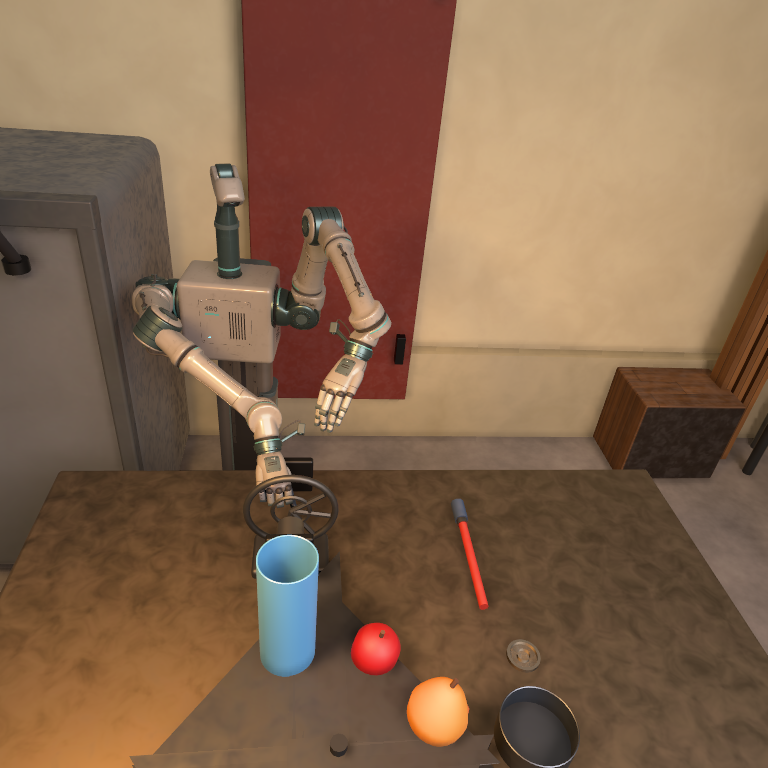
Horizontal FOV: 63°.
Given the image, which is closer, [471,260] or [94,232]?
[94,232]

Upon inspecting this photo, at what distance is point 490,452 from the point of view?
3.15m

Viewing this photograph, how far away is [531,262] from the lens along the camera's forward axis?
9.163 ft

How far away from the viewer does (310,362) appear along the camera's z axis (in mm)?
2860

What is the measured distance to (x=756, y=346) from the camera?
2.87 metres

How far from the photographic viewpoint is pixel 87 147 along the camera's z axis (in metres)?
1.94

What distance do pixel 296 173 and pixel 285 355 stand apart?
0.82 m

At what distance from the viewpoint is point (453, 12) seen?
212.1 cm

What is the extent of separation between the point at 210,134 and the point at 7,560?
66.72 inches

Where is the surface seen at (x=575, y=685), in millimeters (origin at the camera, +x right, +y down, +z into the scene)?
(398, 627, 1290)

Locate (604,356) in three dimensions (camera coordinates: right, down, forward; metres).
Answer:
(1.086, -0.135, 3.058)

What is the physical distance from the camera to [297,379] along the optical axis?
2.91 metres

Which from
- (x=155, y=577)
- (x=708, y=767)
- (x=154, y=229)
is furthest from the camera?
(x=154, y=229)

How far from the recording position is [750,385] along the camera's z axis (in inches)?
118.81

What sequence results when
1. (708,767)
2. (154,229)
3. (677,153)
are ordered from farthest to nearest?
(677,153) > (154,229) > (708,767)

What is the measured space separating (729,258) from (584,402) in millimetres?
941

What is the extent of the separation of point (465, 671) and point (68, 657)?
806 millimetres

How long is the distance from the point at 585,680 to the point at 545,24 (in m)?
2.16

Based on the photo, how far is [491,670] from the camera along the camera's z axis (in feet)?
4.27

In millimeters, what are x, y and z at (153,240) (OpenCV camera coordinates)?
(-769, -479, 2071)

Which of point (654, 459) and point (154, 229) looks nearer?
point (154, 229)

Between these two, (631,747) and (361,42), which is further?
(361,42)

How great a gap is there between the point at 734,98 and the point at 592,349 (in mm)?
1203
